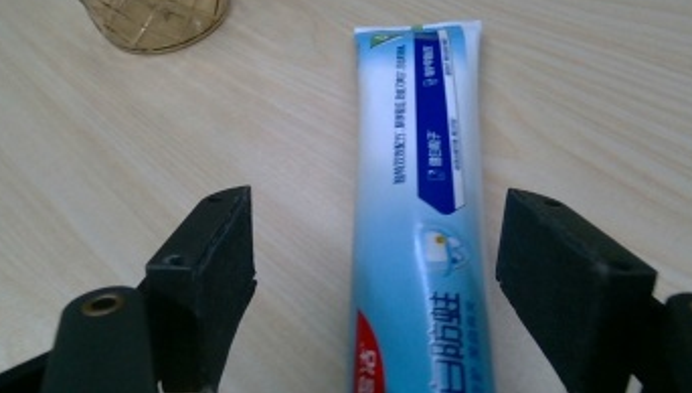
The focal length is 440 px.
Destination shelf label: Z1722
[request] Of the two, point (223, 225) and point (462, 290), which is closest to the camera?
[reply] point (223, 225)
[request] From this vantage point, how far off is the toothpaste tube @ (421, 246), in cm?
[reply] 12.6
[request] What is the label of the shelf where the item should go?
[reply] The item should go to the shelf labelled Z1722.
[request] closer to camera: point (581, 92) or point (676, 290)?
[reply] point (676, 290)
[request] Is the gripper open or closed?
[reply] The gripper is open.
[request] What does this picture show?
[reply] A blue and white toothpaste tube lies on a light wood-grain surface between two black gripper fingers, with part of a see-through brownish object at the top left.
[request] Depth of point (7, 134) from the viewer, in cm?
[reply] 19.4
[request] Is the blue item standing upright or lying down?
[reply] Lying down
